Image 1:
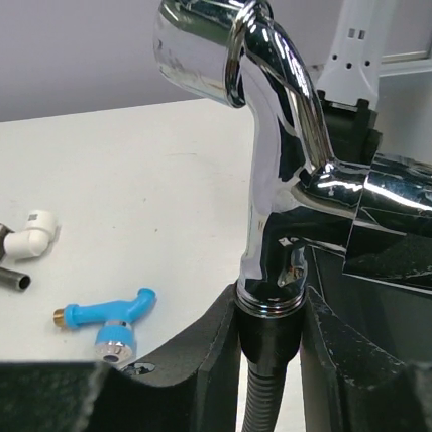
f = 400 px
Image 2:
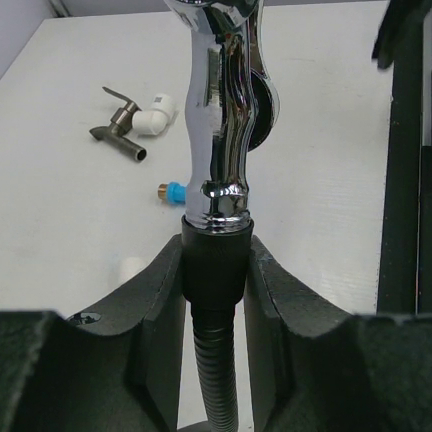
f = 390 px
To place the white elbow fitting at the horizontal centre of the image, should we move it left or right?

Right

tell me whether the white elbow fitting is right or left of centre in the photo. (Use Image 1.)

Left

